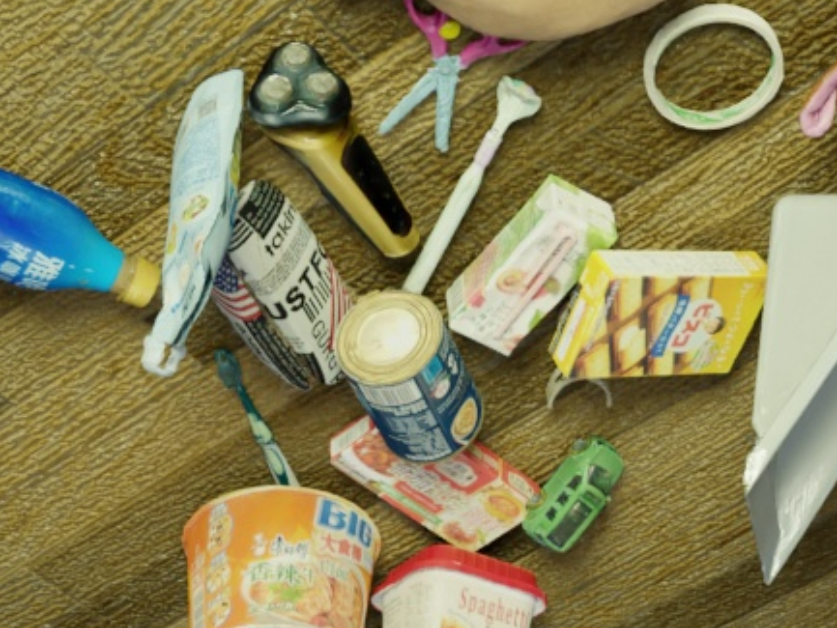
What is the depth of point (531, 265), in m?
1.149
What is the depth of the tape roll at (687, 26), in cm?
109.6
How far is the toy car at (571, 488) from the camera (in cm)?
131.5
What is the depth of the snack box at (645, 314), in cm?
118.4
